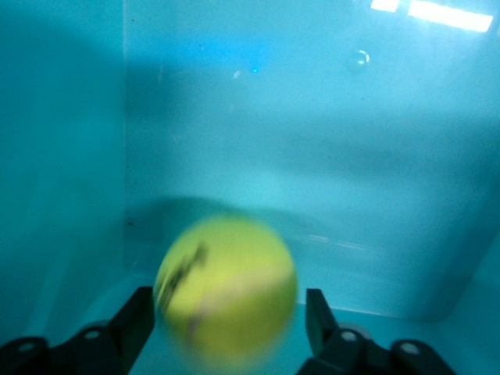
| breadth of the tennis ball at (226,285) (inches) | 2.7 |
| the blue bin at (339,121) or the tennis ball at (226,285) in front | tennis ball |
